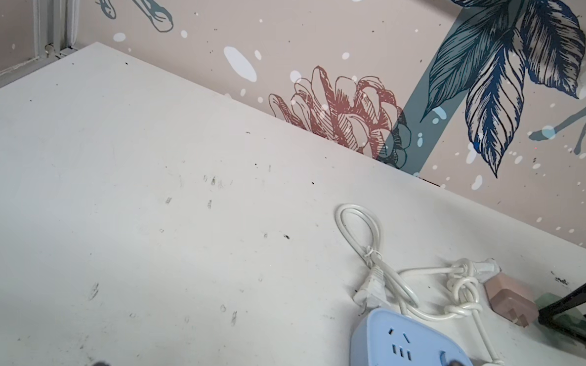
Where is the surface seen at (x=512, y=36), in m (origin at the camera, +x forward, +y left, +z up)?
(0.526, -0.330, 0.207)

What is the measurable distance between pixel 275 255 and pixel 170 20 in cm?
38.6

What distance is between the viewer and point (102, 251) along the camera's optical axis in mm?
242

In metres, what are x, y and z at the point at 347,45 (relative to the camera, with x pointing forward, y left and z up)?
(0.526, -0.084, 0.200)

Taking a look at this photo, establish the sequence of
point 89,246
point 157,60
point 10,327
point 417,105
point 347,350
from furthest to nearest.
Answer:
point 417,105, point 157,60, point 347,350, point 89,246, point 10,327

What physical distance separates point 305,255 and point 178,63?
372 millimetres

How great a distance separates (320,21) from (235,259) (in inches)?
14.69

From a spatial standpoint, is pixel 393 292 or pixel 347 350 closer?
pixel 347 350

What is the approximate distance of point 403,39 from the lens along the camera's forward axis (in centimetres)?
52.4

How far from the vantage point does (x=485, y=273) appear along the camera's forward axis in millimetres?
416

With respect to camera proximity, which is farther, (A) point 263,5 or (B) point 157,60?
(B) point 157,60

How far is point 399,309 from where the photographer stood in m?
0.326

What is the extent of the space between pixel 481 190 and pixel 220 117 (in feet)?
1.673

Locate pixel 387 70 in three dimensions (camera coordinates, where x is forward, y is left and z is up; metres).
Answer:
(0.547, -0.150, 0.169)

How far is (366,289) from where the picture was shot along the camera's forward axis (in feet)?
1.014

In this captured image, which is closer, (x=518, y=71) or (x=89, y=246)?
(x=89, y=246)

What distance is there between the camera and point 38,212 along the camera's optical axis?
0.244 m

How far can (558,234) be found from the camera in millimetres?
714

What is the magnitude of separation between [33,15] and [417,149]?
0.633 m

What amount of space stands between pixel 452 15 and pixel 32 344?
0.597 m

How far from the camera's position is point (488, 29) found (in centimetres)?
52.0

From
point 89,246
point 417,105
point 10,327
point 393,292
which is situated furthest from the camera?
point 417,105

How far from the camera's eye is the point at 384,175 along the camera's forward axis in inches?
21.77
